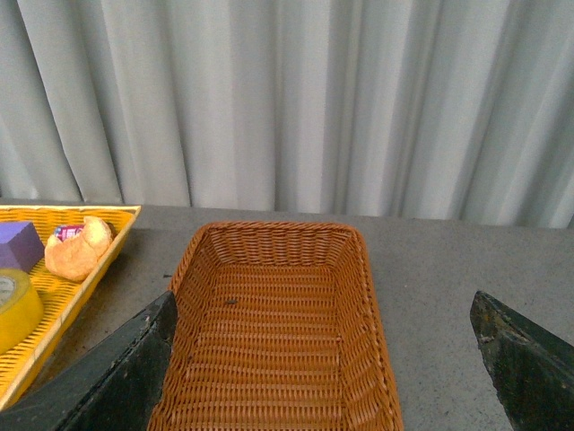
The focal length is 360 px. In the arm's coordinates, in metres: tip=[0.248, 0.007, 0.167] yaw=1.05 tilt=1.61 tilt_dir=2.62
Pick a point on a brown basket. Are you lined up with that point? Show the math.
Brown basket: pixel (280, 346)
Where the gripper would land if lowered vertically: below the picture
Offset right in the picture ≈ -0.022 m
Offset up in the picture ≈ 0.219 m
Picture right, in the arm's axes = (cos(yaw), sin(yaw)) = (cos(1.05), sin(1.05)) = (0.498, 0.867)
Picture up, in the arm's axes = (-sin(yaw), cos(yaw)) = (-0.867, 0.498)
Move = offset right × picture right + offset up × picture up = -0.022 × (0.498, 0.867) + 0.219 × (-0.867, 0.498) = (-0.201, 0.090) m
New position = tip + move = (0.248, 0.007) + (-0.201, 0.090) = (0.047, 0.097) m
Distance to move = √((-0.201)² + 0.090²) = 0.220 m
Lined up (within 0.02 m)? 0.220 ≥ 0.02, so no
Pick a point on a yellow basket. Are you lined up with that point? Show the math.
Yellow basket: pixel (29, 359)
Where the gripper would land if lowered vertically: below the picture
Offset right in the picture ≈ -0.263 m
Offset up in the picture ≈ 0.161 m
Picture right, in the arm's axes = (cos(yaw), sin(yaw)) = (cos(1.05), sin(1.05)) = (0.498, 0.867)
Picture up, in the arm's axes = (-sin(yaw), cos(yaw)) = (-0.867, 0.498)
Move = offset right × picture right + offset up × picture up = -0.263 × (0.498, 0.867) + 0.161 × (-0.867, 0.498) = (-0.271, -0.148) m
New position = tip + move = (0.248, 0.007) + (-0.271, -0.148) = (-0.023, -0.141) m
Distance to move = √((-0.271)² + (-0.148)²) = 0.309 m
Lined up (within 0.02 m)? 0.309 ≥ 0.02, so no
